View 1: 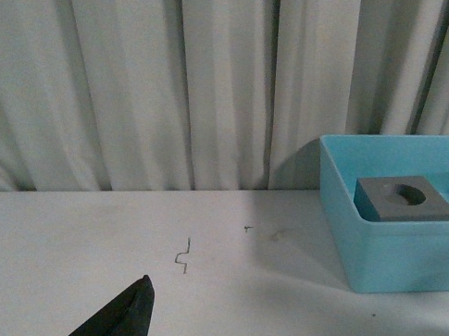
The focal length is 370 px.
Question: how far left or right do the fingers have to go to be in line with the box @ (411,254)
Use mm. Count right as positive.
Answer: 146

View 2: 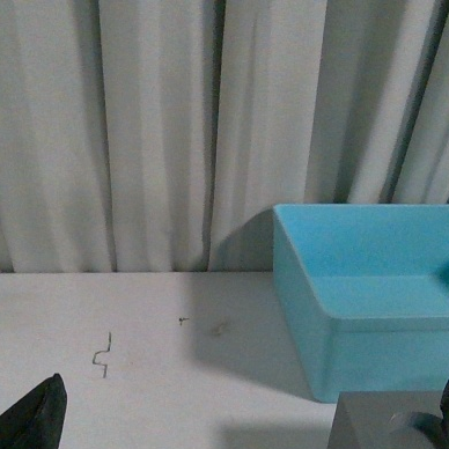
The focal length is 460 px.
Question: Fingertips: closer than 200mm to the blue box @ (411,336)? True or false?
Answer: false

